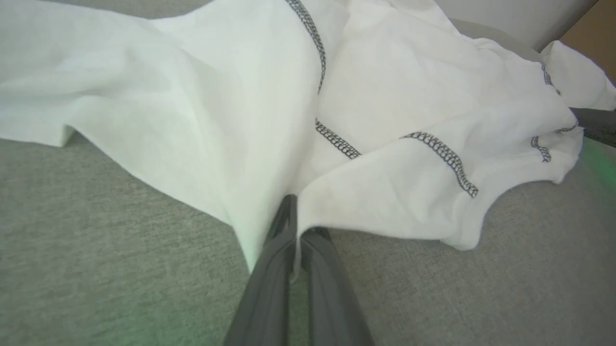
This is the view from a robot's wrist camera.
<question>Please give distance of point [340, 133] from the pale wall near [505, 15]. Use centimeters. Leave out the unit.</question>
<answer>81</answer>
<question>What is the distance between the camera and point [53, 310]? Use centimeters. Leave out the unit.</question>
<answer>7</answer>
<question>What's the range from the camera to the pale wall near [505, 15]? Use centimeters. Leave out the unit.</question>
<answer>62</answer>
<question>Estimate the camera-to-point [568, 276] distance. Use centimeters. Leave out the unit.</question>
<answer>13</answer>
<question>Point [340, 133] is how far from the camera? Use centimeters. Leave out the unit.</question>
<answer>14</answer>
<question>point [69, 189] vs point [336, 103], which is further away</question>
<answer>point [336, 103]</answer>
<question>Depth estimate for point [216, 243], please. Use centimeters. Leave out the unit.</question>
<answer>9</answer>
